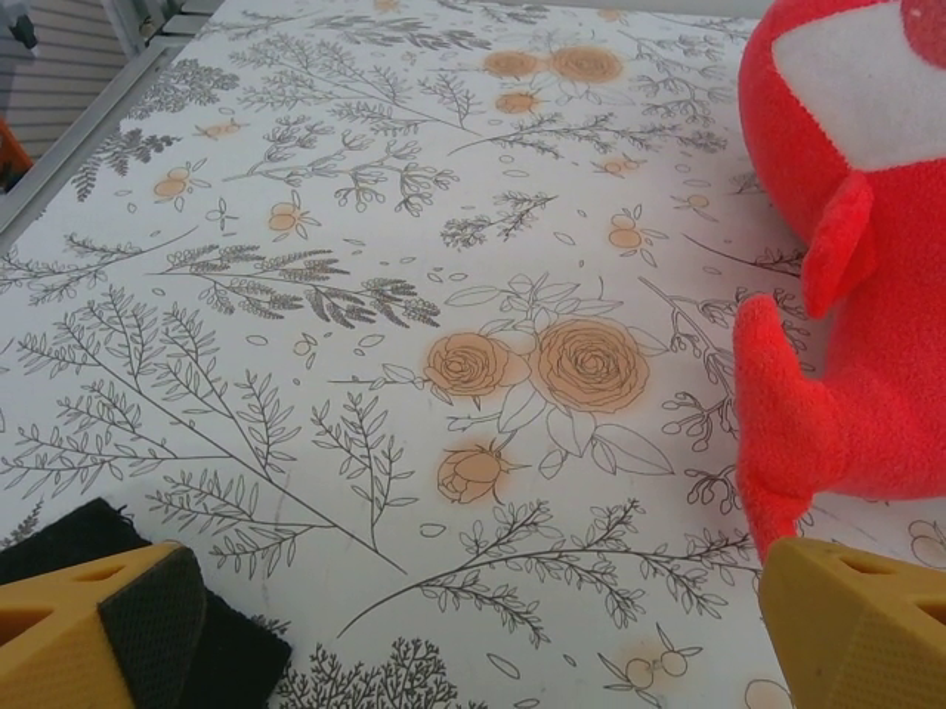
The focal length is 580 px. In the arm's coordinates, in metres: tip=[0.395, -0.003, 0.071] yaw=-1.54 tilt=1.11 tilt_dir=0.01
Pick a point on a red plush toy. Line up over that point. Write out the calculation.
Red plush toy: at (858, 296)
Going straight down, the gripper lands at: (473, 654)
Offset right in the picture ≈ 0.113 m
Offset up in the picture ≈ 0.087 m
Picture right, in the arm's axes = (cos(yaw), sin(yaw)) = (cos(-1.54), sin(-1.54)) = (0.031, -1.000)
Picture up, in the arm's axes = (-sin(yaw), cos(yaw)) = (1.000, 0.031)
Move = offset right * picture right + offset up * picture up = 0.113 * (0.031, -1.000) + 0.087 * (1.000, 0.031) = (0.091, -0.110) m
Goal = tip + move = (0.395, -0.003) + (0.091, -0.110) = (0.486, -0.113) m
Distance to move = sqrt(0.091^2 + (-0.110)^2) = 0.143 m
Lined up before the move (within 0.02 m)? 0.143 >= 0.02, so no
